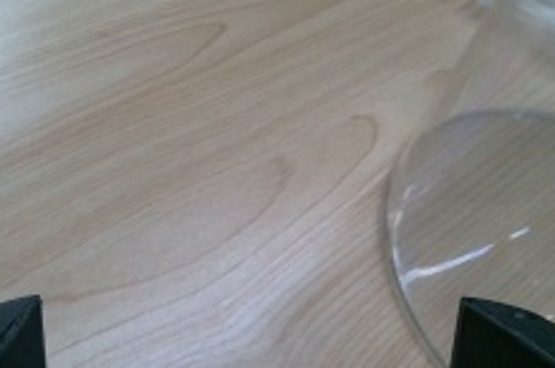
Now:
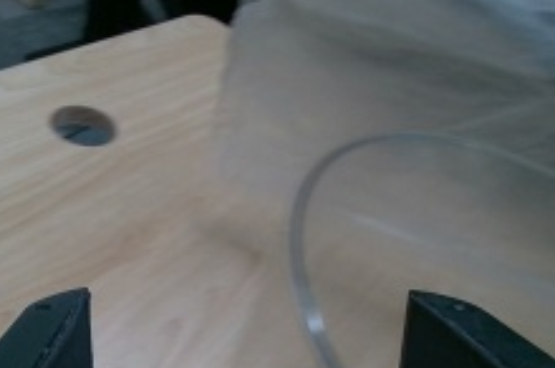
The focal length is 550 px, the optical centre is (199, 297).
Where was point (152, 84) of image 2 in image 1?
out of view
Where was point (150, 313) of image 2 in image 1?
[411, 58]
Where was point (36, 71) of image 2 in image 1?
out of view
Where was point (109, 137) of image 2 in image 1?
out of view
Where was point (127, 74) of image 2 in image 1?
out of view
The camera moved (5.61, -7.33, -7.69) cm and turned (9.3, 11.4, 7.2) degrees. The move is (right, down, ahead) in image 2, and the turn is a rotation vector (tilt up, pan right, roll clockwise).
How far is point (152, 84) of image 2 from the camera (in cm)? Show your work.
Match in image 1: out of view, so can't triangulate
Estimated depth ~ 46.6 cm
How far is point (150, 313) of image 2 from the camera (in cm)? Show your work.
Match in image 1: (411, 58)
Lens distortion: small
Corrected for the turn = (411, 58) rotated by (-9.3, -11.4, -7.2) degrees = (262, 151)
Shift in y = 151 - 313 = -162 px
Pixels from centre = 151 - 297 = -146 px
Depth = (focal length * move down - pixels from centre * move ahead) / shift = (550 * (-7.33) - (-146) * (-7.69)) / (-162) = (-4031.5 - 1122.74) / (-162) = -5154.24 / (-162) = 31.8 cm
